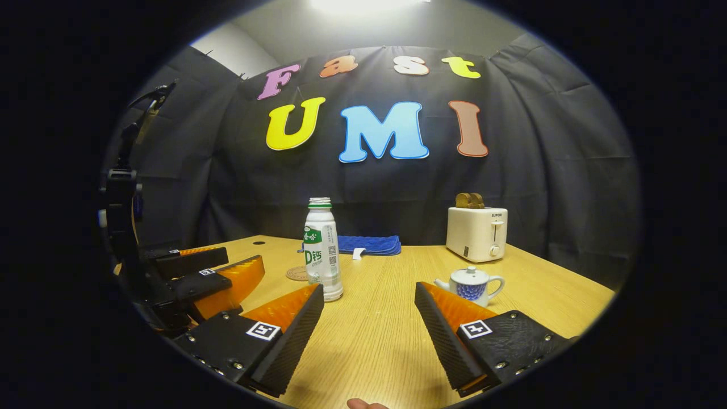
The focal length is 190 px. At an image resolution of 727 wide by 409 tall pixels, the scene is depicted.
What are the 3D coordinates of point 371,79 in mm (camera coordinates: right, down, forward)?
(34, -760, 708)

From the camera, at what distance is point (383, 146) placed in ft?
2.232

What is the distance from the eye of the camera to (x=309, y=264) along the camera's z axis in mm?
264

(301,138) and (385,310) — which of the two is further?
(301,138)

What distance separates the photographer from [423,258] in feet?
1.693

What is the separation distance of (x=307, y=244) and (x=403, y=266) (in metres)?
0.297

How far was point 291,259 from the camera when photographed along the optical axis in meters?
0.487

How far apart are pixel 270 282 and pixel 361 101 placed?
861 millimetres

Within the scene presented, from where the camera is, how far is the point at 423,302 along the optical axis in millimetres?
114

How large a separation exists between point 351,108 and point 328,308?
0.846 meters

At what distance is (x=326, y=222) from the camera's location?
269mm

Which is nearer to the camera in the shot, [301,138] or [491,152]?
[491,152]

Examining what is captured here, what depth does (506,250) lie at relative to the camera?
17.60 inches

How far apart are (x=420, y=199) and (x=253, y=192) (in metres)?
0.773

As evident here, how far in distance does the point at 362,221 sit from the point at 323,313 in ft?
1.680

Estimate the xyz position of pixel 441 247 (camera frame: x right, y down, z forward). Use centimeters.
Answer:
(28.8, 16.4, 61.7)

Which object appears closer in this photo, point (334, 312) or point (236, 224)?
point (334, 312)

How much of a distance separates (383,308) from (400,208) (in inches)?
19.34

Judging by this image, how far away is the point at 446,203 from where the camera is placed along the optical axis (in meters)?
0.652

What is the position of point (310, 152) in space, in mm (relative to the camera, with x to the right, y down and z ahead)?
(-236, -283, 735)

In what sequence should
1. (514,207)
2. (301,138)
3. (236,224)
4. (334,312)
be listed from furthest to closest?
(236,224), (301,138), (514,207), (334,312)

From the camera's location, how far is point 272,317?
0.263 ft

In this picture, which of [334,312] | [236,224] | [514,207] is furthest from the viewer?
[236,224]
